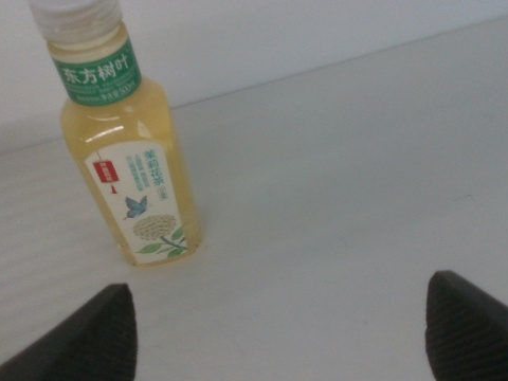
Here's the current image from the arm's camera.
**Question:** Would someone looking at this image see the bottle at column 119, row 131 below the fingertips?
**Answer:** no

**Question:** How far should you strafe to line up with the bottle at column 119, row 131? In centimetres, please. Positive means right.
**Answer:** -8.5

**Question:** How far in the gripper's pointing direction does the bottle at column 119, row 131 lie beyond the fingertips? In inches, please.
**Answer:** 6.1

